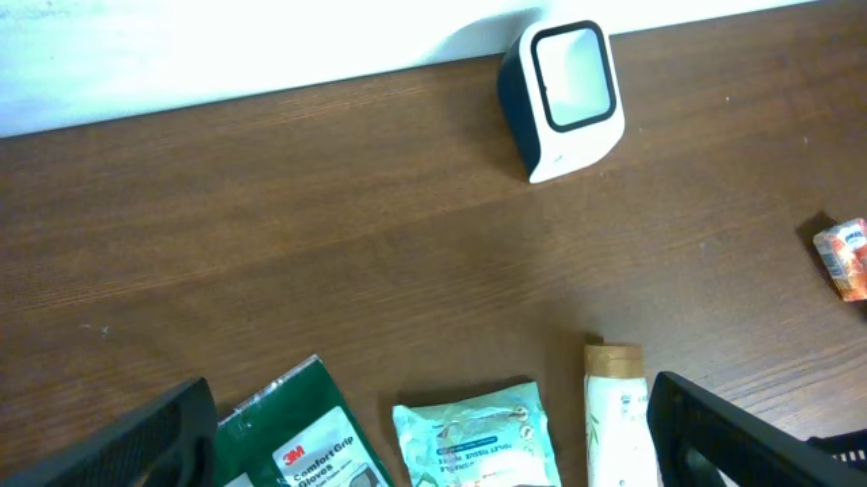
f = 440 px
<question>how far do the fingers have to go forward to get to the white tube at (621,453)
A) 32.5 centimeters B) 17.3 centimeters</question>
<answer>B</answer>
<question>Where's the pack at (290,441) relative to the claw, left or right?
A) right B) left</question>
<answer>B</answer>
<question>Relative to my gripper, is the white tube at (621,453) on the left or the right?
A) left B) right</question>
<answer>B</answer>
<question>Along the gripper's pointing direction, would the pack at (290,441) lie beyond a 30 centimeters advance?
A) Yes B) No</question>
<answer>B</answer>
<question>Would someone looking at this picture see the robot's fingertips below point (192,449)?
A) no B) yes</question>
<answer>A</answer>
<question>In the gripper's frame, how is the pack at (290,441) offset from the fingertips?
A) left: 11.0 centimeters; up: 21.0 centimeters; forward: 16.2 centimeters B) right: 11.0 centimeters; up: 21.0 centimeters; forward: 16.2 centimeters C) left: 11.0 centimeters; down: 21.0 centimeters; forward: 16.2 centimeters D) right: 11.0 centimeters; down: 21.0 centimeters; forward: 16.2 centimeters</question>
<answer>C</answer>
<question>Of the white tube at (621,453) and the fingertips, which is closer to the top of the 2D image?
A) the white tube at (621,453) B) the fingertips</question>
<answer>B</answer>
